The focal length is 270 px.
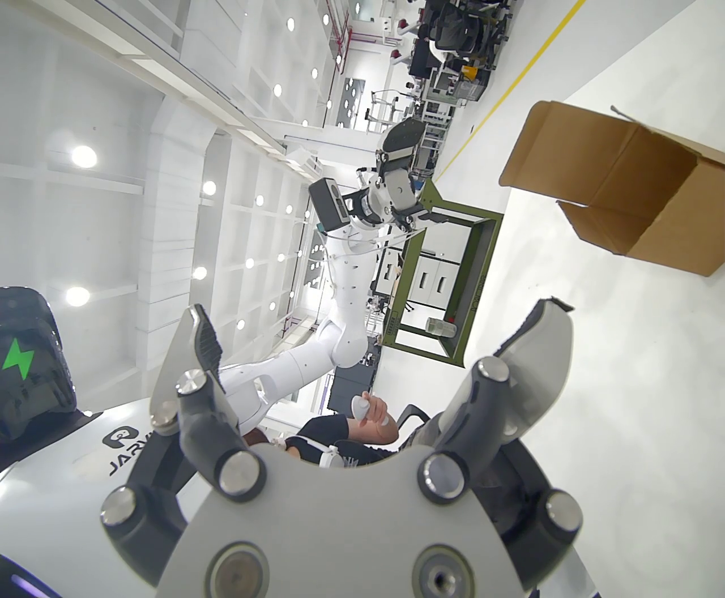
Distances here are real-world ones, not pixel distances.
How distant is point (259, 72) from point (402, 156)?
5.530 m

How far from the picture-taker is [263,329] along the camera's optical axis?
6542 mm

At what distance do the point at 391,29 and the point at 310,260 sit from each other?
17.670ft

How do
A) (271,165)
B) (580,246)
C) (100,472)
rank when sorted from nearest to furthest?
(100,472) < (580,246) < (271,165)

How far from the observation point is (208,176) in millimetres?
4446

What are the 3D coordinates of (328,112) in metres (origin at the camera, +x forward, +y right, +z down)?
(6.271, -0.534, -4.182)

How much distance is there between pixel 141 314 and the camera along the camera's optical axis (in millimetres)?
3925

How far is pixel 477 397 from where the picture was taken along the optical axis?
0.073 meters

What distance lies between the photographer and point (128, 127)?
3178 millimetres

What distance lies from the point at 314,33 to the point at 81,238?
18.202 ft

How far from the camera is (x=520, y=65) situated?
7.641ft

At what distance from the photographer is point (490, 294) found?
0.642 meters

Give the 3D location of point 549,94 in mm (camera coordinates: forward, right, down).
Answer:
(1741, 1381, -1360)

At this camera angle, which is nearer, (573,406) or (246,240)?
(573,406)

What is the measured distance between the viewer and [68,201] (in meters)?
2.884

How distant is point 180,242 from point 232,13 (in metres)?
3.314

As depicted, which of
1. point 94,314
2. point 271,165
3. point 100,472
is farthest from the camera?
point 271,165

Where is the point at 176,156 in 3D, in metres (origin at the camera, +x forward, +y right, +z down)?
(3.583, -2.366, -1.804)

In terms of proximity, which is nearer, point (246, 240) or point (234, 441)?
point (234, 441)

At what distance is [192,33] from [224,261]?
3271 millimetres

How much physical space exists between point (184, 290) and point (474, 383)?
197.38 inches

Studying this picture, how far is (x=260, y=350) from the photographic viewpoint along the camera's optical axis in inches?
258.78

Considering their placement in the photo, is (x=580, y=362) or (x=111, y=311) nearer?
(x=580, y=362)
